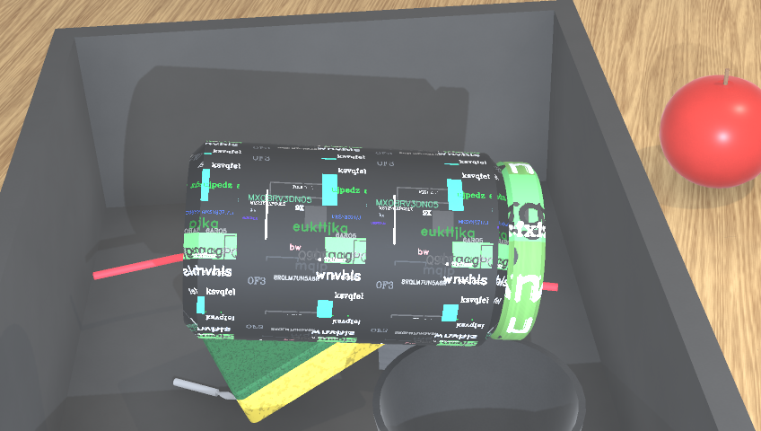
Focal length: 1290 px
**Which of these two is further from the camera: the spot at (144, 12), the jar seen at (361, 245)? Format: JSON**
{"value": "spot at (144, 12)"}

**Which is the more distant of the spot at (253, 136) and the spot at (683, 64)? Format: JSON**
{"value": "spot at (683, 64)"}

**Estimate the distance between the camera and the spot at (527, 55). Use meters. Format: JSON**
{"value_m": 0.754}

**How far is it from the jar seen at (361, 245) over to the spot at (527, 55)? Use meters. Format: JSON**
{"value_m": 0.289}

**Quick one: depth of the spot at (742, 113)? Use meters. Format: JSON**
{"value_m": 0.756}

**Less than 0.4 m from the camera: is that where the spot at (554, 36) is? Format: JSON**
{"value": false}

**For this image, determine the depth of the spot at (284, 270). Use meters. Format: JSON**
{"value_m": 0.500}

